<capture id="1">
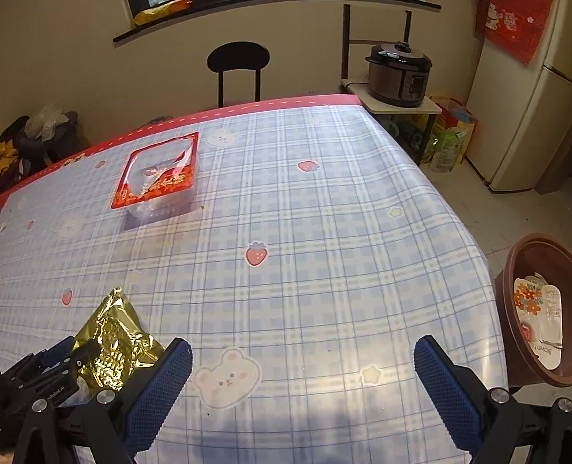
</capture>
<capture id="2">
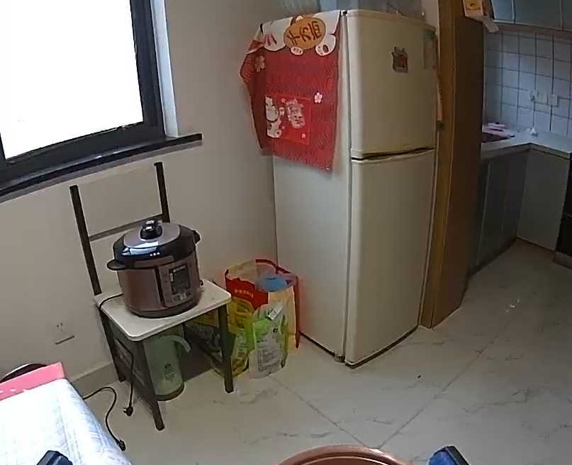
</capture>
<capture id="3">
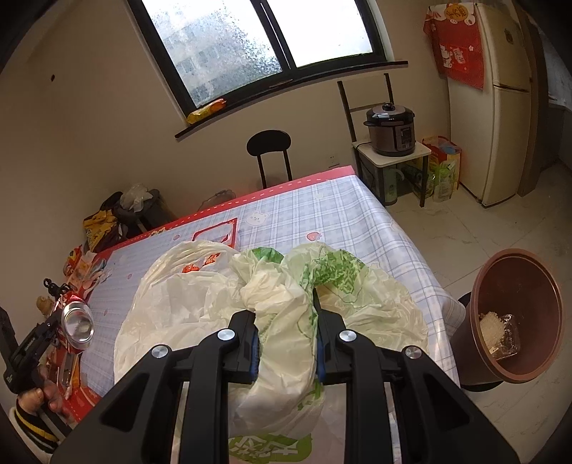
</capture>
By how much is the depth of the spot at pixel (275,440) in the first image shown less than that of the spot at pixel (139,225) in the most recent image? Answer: 42.1 inches
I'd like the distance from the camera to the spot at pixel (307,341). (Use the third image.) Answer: 3.5 inches
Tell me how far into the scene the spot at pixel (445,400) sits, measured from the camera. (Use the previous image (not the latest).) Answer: 60.9 inches
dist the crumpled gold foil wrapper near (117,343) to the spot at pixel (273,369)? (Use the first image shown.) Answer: 6.7 inches
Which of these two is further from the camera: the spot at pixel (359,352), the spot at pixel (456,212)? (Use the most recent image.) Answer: the spot at pixel (456,212)
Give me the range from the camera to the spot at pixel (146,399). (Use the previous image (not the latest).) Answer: 56.9 inches
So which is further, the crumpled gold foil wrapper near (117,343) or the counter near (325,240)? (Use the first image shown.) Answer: the counter
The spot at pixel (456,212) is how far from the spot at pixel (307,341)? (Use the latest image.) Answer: 62.7 inches
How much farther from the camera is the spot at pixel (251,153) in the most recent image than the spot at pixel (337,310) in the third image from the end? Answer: 31.7 inches
